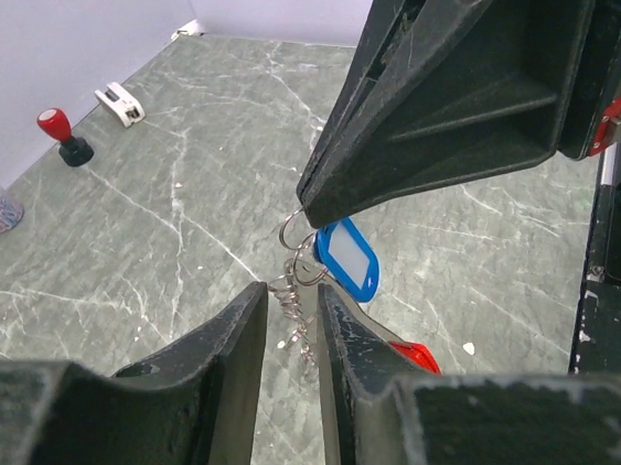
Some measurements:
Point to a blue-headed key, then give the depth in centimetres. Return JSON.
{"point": [349, 260], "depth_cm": 16.5}
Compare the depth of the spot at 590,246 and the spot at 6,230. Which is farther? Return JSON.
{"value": "spot at 6,230"}
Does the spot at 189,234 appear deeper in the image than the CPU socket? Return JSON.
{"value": null}
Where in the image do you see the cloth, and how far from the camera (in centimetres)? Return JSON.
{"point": null, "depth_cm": null}
